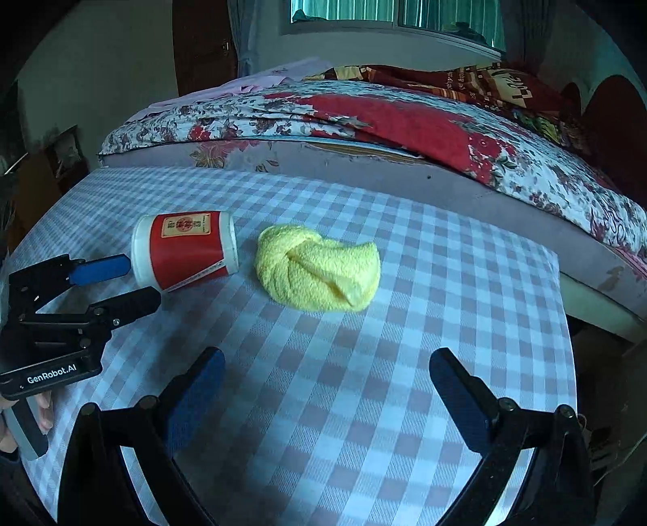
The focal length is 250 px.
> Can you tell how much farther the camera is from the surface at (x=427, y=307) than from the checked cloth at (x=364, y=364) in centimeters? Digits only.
2.7
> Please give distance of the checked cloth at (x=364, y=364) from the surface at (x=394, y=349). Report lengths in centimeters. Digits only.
2.3
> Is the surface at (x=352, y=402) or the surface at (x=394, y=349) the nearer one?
surface at (x=352, y=402)
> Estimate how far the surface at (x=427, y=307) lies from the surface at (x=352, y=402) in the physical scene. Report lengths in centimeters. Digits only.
9.2
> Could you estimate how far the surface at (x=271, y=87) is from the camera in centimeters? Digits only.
66.3
